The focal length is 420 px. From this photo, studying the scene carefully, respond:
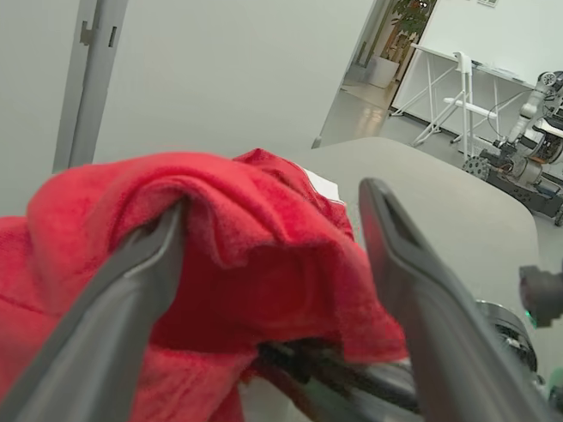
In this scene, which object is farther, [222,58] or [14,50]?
[222,58]

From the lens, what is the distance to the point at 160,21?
2.319 ft

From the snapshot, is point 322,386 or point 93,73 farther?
point 93,73

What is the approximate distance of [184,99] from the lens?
863mm

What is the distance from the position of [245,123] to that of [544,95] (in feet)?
6.84

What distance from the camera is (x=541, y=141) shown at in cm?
239.9

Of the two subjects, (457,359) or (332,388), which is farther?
(332,388)

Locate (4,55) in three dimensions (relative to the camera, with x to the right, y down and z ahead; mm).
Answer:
(-376, -211, 529)

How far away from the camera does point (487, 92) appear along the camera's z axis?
3.66 m

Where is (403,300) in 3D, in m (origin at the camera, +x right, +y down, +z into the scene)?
(0.023, 0.017, 0.083)

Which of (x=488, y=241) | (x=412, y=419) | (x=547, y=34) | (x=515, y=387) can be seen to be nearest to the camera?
(x=515, y=387)

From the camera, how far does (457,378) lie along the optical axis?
66 mm

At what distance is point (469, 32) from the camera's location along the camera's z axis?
3.74 metres

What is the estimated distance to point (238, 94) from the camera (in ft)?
3.31

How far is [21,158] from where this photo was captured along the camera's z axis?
632 millimetres

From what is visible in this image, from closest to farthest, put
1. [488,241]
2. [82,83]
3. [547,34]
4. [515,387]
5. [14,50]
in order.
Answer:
[515,387]
[14,50]
[82,83]
[488,241]
[547,34]

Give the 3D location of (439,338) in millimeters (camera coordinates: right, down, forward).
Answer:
(26, 21, 72)

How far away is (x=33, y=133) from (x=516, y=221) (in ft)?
3.12

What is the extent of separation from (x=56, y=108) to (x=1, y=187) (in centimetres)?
15.0

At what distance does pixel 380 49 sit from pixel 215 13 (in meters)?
4.25

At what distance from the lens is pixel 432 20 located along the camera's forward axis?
3.89m

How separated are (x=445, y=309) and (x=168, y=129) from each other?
2.853 feet

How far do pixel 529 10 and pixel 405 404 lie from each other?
4.24 metres
